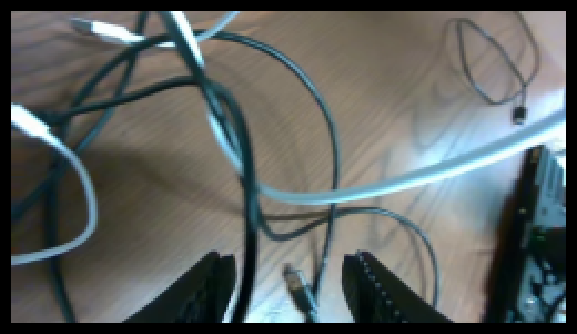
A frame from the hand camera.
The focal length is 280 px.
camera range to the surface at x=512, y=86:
50.7 centimetres.
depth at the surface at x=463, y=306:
29.1 centimetres.
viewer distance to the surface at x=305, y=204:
23.9 centimetres.
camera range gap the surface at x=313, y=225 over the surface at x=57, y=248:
8.1 centimetres.
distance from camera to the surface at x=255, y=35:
26.8 centimetres.
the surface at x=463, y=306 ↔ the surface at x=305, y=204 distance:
21.0 centimetres.
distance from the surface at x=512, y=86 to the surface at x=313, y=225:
50.8 centimetres.
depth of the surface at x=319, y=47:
30.3 centimetres.
